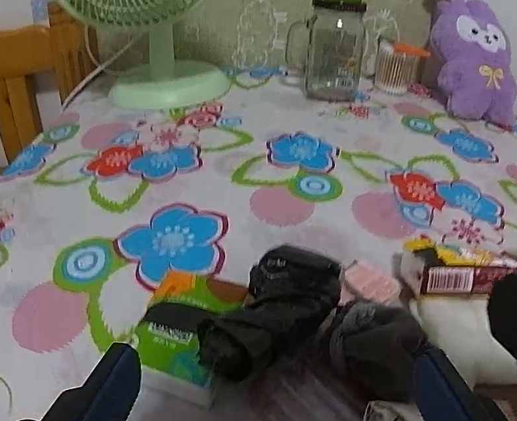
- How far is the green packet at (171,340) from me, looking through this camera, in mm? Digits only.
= 194
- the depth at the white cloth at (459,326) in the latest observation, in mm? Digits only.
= 202
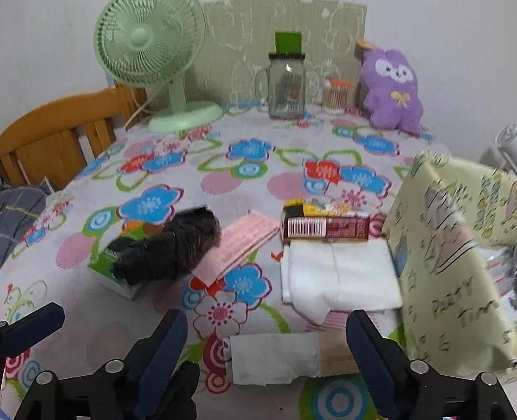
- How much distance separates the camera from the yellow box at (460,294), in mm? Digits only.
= 92
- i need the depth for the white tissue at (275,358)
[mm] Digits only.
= 135
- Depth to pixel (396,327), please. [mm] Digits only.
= 161
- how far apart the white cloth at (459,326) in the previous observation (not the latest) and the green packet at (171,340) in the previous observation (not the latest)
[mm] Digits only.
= 158
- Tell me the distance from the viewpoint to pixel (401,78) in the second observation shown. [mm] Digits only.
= 447
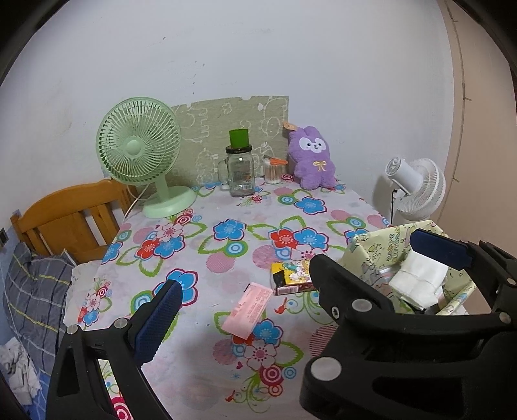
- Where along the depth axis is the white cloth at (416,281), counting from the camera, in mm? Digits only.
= 201
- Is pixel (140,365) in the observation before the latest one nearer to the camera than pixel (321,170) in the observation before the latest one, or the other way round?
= pixel (140,365) in the observation before the latest one
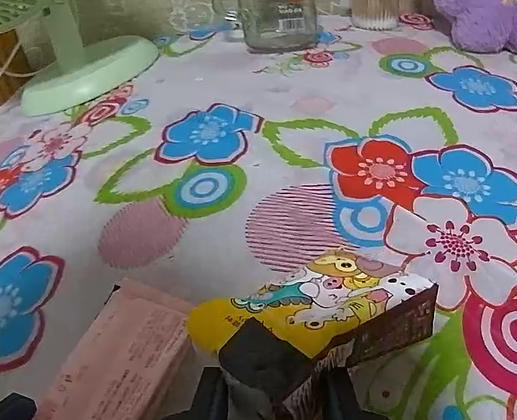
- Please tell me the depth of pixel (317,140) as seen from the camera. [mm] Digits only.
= 262
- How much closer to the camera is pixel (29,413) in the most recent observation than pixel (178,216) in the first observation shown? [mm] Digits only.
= 198
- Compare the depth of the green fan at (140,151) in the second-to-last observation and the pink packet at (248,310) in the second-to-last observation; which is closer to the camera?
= pink packet
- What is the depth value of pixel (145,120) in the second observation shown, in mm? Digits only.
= 603
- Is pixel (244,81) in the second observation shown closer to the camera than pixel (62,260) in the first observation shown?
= no
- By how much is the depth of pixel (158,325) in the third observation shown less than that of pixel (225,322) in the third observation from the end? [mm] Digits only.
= 97
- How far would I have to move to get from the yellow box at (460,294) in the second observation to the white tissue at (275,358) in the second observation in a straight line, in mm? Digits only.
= 109
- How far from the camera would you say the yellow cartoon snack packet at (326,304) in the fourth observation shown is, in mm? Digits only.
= 119
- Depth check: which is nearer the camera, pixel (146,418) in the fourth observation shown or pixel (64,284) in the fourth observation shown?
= pixel (146,418) in the fourth observation shown
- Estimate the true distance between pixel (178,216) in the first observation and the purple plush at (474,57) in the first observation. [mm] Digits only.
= 476
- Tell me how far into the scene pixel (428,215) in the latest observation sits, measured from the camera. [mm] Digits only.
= 198
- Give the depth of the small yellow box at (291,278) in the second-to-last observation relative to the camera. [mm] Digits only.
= 284
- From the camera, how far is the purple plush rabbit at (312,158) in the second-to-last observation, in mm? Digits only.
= 556
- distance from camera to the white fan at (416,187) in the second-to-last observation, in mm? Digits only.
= 609
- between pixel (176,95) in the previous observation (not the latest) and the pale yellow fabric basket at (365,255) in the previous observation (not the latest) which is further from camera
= pixel (176,95) in the previous observation (not the latest)
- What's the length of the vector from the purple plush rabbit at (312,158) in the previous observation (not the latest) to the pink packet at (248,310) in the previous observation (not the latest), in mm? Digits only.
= 467
